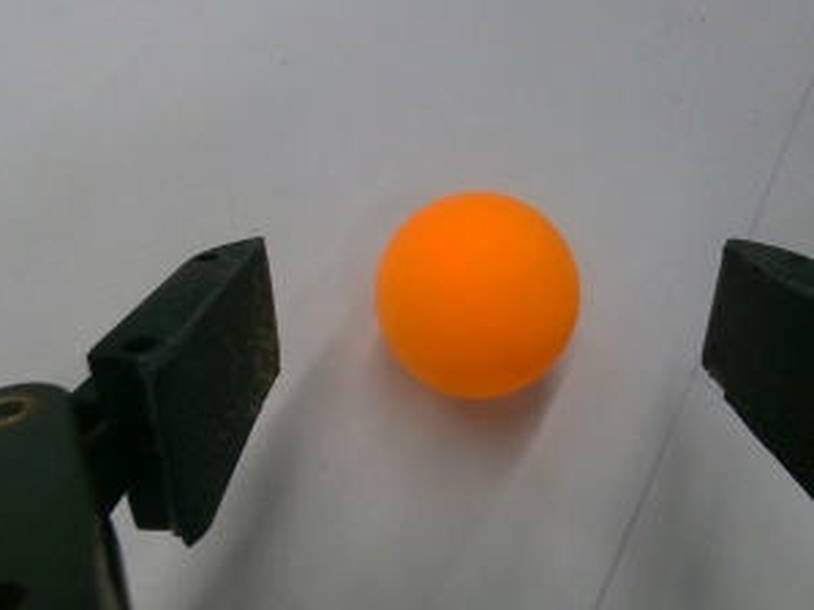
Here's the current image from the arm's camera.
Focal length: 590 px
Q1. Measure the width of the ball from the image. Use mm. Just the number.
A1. 36

